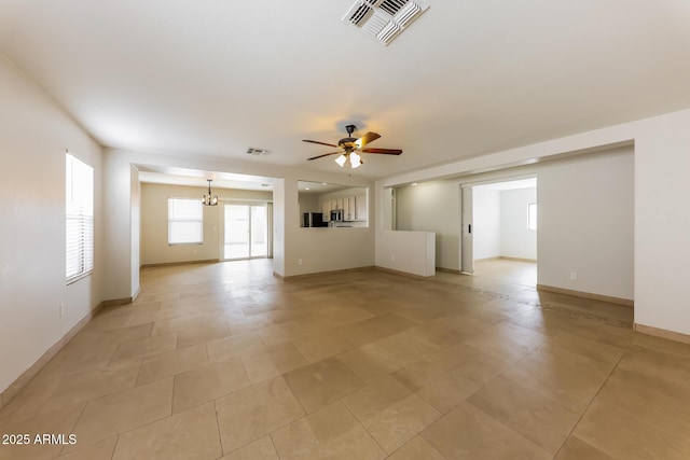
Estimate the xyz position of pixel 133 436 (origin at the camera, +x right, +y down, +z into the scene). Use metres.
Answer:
(-1.32, 1.29, 1.52)

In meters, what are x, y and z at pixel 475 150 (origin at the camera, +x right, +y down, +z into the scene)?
(2.28, -1.39, 4.25)

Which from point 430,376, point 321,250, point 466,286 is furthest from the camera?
point 321,250

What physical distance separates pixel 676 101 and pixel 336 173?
5264 millimetres

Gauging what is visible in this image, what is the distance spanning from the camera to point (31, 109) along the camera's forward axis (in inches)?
86.7

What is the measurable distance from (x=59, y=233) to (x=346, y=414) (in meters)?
3.48

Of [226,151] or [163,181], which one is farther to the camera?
[163,181]

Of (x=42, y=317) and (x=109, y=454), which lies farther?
(x=42, y=317)

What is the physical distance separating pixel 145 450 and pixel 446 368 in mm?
2252

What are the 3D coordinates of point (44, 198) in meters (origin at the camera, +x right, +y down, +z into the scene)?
(-2.94, -0.31, 2.39)

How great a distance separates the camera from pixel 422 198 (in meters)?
7.45

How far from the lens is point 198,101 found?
2.59 m

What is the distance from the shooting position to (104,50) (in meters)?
1.82

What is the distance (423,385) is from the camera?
203 cm

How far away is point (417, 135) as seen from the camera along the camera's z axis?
3.54 m

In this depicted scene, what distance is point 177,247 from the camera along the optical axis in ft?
26.0

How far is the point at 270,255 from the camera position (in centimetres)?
964

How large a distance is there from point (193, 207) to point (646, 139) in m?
10.2

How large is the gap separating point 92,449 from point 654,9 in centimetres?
427

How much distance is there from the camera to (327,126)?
320 centimetres

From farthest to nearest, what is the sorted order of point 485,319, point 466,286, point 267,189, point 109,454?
point 267,189 > point 466,286 > point 485,319 > point 109,454

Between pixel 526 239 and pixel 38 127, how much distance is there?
37.0 feet

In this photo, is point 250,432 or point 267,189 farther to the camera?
point 267,189
